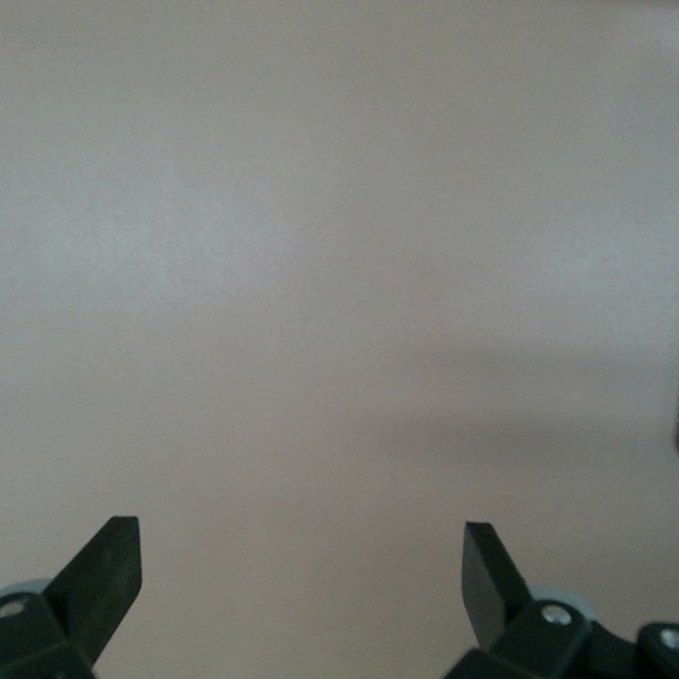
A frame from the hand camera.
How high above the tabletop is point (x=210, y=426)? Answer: 0.000 m
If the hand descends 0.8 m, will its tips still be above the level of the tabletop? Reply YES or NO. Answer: NO
